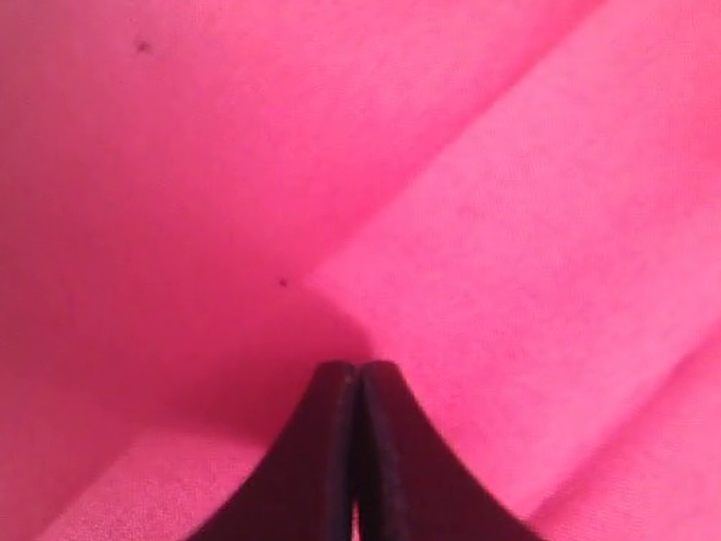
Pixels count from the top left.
The photo places the surface at column 274, row 214 at a depth of 12.2 centimeters.
The surface at column 704, row 443 lies at a distance from the surface at column 417, row 322 of about 5.0 centimeters.
The depth of the surface at column 417, row 322 is 12.2 centimeters.
From the viewpoint of this photo, the surface at column 82, row 446 is 12.4 centimeters away.
In this image, the depth of the surface at column 704, row 443 is roughly 11.9 centimeters.
Relative to the camera, the surface at column 541, row 140 sits at a depth of 12.0 centimeters.
As far as I can tell, the surface at column 169, row 231 is 12.2 centimeters from the camera.
